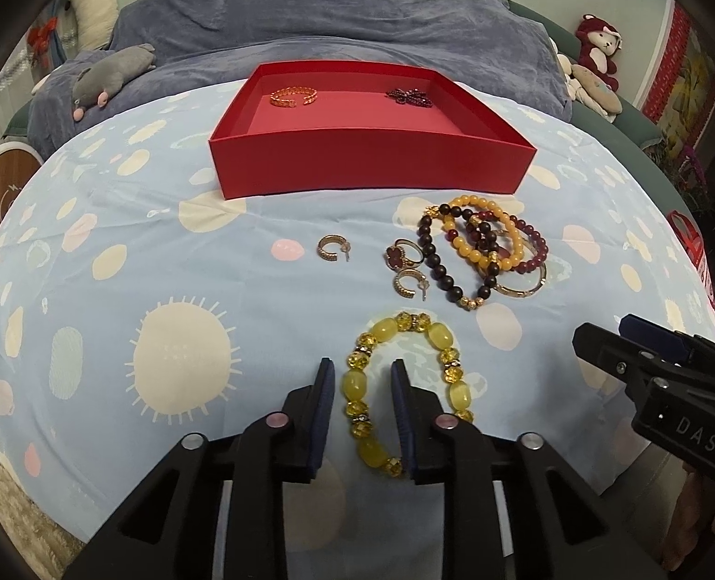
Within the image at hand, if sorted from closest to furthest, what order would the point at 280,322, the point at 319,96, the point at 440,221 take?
the point at 280,322 < the point at 440,221 < the point at 319,96

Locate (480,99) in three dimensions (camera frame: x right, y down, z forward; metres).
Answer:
(0.216, -0.337, 0.386)

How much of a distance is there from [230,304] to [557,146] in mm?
486

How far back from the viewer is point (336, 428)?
112mm

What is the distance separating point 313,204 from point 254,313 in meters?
0.085

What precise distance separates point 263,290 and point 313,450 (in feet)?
0.311

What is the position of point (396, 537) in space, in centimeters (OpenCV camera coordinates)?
(1.6, 10.5, 8.6)

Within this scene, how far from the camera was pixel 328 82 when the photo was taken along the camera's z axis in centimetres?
30.6

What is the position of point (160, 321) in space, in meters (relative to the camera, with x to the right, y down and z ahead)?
(-0.109, 0.017, 0.129)

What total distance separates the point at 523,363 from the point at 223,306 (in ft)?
0.541

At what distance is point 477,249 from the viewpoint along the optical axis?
174mm

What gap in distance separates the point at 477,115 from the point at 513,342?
0.242 metres

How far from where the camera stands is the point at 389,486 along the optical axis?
0.099 meters

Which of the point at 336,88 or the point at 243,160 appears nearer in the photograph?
the point at 243,160

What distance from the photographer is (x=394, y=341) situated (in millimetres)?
137

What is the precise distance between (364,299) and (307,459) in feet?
0.307

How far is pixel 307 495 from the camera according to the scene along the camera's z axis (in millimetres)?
94

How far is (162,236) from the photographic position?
0.160 m

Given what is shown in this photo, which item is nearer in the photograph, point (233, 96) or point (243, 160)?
point (243, 160)

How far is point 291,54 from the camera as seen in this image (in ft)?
2.136

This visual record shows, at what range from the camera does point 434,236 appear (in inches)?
7.01

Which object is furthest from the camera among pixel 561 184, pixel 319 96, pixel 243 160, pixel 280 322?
pixel 319 96

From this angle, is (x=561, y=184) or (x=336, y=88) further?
(x=336, y=88)
